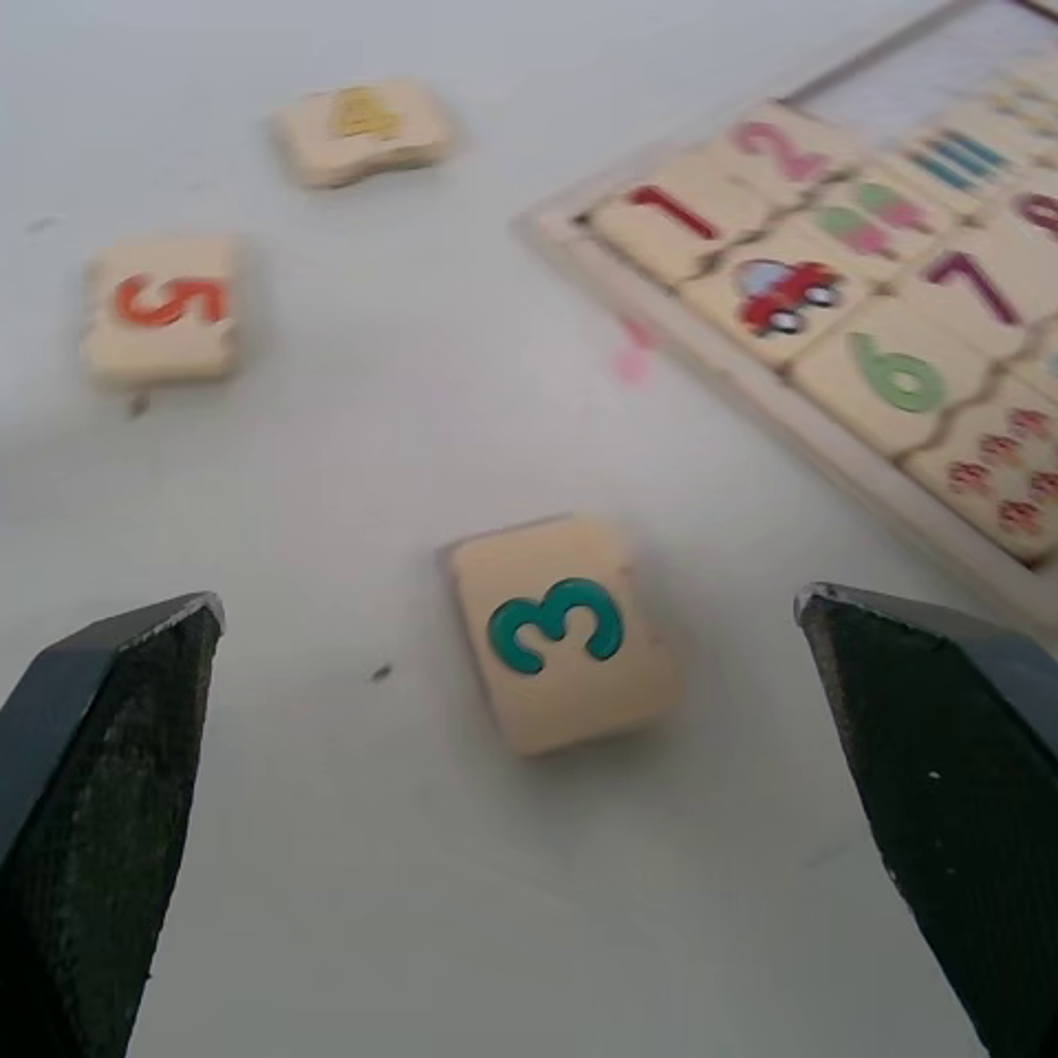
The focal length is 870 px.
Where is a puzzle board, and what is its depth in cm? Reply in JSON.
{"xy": [884, 252], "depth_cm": 18.8}
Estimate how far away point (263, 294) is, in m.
0.173
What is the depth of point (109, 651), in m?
0.074
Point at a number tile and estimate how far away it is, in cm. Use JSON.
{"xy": [889, 373], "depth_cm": 17.0}
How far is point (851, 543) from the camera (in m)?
0.153
